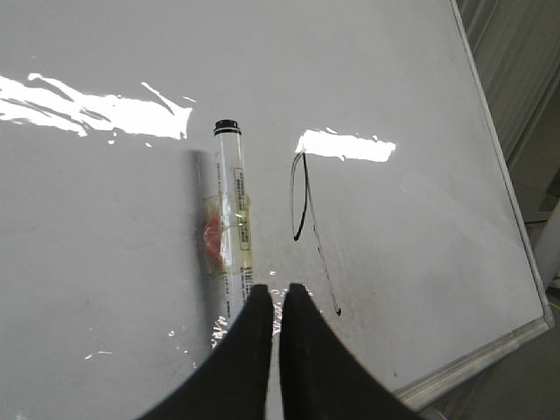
distance camera the marker
Report lengths in inches. No need to be exact. Tell me briefly.

Looks like 9 inches.

